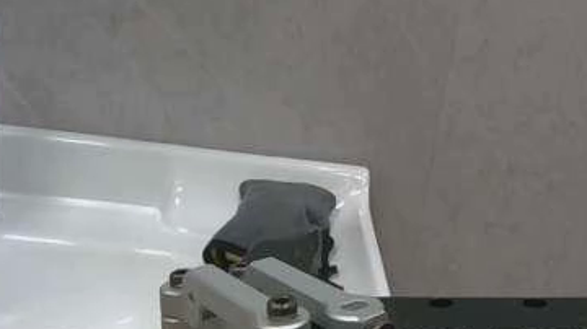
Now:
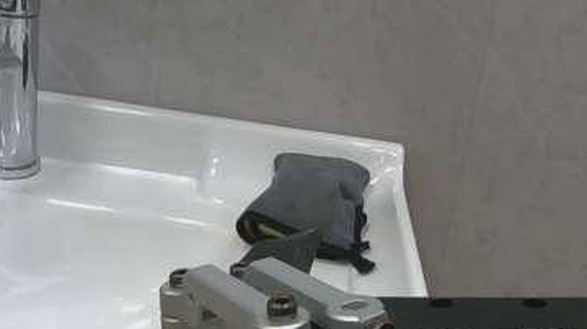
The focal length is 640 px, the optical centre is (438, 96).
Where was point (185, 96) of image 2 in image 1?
[147, 126]
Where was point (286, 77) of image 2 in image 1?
[250, 104]
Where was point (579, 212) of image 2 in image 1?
[543, 229]
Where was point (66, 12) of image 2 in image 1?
[24, 44]
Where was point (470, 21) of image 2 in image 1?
[431, 46]
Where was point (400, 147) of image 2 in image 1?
[365, 170]
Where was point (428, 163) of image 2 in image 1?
[393, 186]
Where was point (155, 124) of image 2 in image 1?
[118, 155]
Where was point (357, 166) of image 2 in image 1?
[323, 191]
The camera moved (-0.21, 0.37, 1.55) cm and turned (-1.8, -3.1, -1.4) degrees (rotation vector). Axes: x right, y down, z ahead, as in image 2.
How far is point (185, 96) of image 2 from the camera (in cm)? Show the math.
Same point in image 1: (147, 126)
Lens distortion: small
With the camera's turn undone = (147, 126) rotated by (1.8, 3.1, 1.4) degrees = (188, 99)
Shift in x = 188 - 185 = 3 px, too small to triangulate
Depth ~ 72.0 cm
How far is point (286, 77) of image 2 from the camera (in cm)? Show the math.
Same point in image 1: (250, 104)
Lens distortion: small
With the camera's turn undone = (250, 104) rotated by (1.8, 3.1, 1.4) degrees = (287, 80)
Shift in y = 80 - 77 = 3 px, too small to triangulate
Depth ~ 73.2 cm
